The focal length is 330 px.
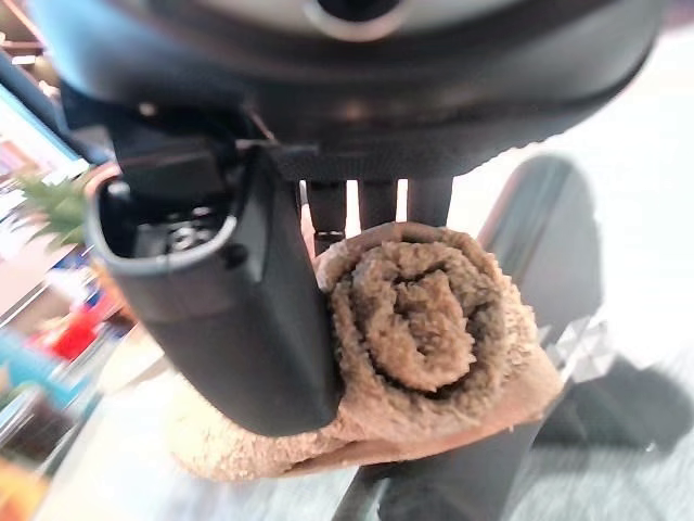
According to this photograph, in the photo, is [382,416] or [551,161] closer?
[382,416]

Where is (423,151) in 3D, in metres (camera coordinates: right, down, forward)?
(0.015, -0.022, 0.064)

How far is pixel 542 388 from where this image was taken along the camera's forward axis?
9.9 centimetres

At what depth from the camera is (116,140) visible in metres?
0.05

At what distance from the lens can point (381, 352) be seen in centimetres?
7.6

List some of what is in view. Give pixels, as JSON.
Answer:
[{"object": "cloth roll", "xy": [423, 327]}]

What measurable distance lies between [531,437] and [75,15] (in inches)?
6.39

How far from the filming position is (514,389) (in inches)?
3.74

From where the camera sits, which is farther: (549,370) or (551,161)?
(551,161)

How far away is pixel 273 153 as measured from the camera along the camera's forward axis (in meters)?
0.06

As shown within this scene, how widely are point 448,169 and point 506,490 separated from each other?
122mm

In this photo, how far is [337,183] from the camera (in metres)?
0.10

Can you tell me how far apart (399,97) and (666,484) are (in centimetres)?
15.1

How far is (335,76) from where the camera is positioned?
0.05 meters

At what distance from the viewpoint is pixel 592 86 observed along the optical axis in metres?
0.05

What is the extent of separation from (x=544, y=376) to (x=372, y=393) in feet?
0.20

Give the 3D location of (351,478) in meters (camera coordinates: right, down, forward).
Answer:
(0.004, 0.110, 0.172)
